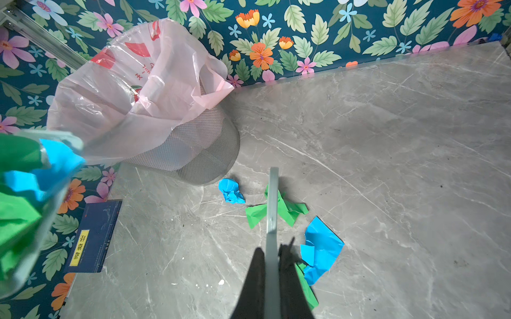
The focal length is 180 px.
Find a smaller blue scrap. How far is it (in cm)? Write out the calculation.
Location: (227, 185)
Endpoints: (225, 178), (235, 203)
Span in pixels = √((235 - 225)² + (203 - 178)²) = 27 px
Physical span ≈ 6.8 cm
Distance = focal length · physical span / span in pixels = 180 · 6.8 / 27 = 45.3 cm
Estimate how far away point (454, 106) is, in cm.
38.2
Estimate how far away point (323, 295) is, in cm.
32.7
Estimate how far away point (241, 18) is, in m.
0.45
